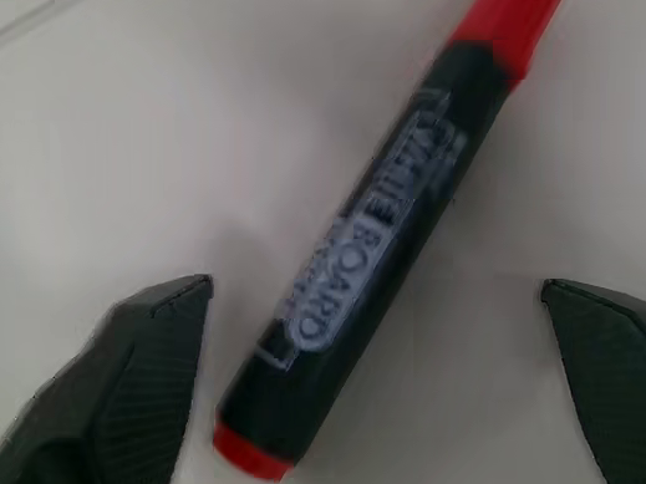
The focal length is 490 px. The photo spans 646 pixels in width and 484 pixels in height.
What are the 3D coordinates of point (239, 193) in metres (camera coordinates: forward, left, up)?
(0.108, 0.018, 0.010)

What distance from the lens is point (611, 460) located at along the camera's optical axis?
0.235ft

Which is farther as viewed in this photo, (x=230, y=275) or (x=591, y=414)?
(x=230, y=275)

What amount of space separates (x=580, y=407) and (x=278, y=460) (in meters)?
0.052

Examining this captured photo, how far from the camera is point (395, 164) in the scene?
93 millimetres

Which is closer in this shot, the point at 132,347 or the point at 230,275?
the point at 132,347

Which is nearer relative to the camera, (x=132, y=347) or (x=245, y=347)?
(x=132, y=347)

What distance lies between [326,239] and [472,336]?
36 millimetres

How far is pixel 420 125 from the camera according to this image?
9.4cm

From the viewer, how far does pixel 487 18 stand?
0.324 feet

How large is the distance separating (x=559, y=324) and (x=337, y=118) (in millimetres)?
62

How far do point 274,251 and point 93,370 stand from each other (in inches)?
1.94

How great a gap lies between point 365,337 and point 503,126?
5.6 centimetres

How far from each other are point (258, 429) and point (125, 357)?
31 mm

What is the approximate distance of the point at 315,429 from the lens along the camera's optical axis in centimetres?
8.8

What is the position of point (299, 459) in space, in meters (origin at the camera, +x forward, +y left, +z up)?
(0.087, 0.004, -0.039)

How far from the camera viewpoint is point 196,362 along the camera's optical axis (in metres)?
0.085

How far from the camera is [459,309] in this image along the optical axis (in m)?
0.099

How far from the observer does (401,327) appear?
0.329ft

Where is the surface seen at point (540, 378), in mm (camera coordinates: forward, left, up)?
(92, -42, -26)

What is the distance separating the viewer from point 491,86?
0.096 m
